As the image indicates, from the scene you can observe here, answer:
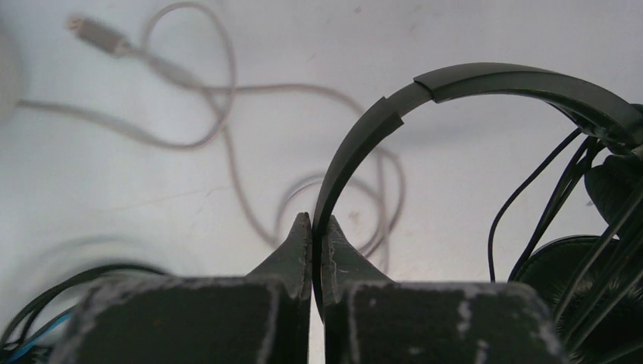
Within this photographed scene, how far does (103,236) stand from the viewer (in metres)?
0.302

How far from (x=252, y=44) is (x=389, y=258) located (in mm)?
237

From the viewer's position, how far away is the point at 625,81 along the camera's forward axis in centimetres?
30.8

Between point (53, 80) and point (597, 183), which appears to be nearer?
point (597, 183)

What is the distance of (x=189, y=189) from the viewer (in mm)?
301

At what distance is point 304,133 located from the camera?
30.0 centimetres

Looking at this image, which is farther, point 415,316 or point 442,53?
point 442,53

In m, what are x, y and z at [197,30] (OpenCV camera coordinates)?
(-0.112, -0.134, 0.285)

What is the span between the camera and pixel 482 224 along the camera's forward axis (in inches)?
12.52

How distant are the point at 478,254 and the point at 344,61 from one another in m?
0.227

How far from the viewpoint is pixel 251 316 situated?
36 mm

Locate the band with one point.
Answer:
(455, 80)

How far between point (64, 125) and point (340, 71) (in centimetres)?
25.3

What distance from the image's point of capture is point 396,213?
0.313 m

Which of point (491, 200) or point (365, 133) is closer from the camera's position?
point (365, 133)

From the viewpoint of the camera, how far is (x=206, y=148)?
29.8 cm

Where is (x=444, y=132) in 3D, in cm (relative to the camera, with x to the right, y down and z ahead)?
(11.4, -4.7, 30.6)
